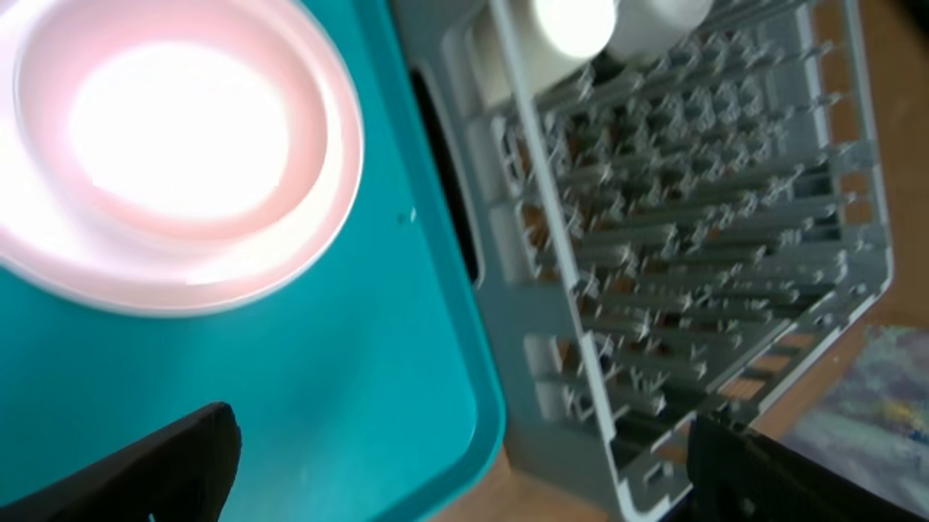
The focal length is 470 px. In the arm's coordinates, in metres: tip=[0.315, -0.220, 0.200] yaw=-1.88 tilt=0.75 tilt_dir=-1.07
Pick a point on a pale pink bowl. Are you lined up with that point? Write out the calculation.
Pale pink bowl: at (198, 267)
Going straight down, the gripper lands at: (267, 337)
Offset right in the picture ~ -0.037 m
Offset up in the picture ~ 0.039 m
Picture right, in the arm's axes = (cos(yaw), sin(yaw)) = (cos(-1.88), sin(-1.88)) = (-0.304, -0.953)
Picture up, in the arm's axes = (-sin(yaw), cos(yaw)) = (0.953, -0.304)
Move = offset right * picture right + offset up * picture up = -0.037 * (-0.304, -0.953) + 0.039 * (0.953, -0.304) = (0.048, 0.023) m
Target = tip + move = (0.315, -0.220) + (0.048, 0.023) = (0.363, -0.197) m
Distance to move = sqrt(0.048**2 + 0.023**2) = 0.053 m
Lined up (within 0.02 m)? 0.053 >= 0.02, so no
